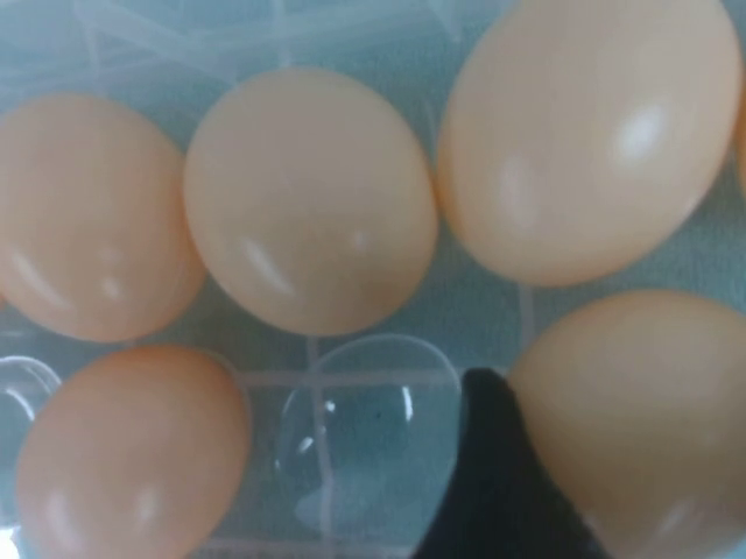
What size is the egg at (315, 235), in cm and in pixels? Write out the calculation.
True span: about 4.5 cm
Edges: (289, 69), (331, 334)
Span in pixels = sqrt((331 - 289)^2 + (334 - 69)^2) = 268 px
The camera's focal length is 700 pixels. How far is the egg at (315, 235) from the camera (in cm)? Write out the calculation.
Depth = focal length * true span / span in pixels = 700 * 4.5 / 268 = 11.8 cm
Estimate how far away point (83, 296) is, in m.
0.124
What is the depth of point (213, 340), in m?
0.167
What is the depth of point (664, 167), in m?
0.098
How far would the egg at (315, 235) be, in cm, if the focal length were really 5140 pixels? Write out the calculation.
Depth = focal length * true span / span in pixels = 5140 * 4.5 / 268 = 86.3 cm
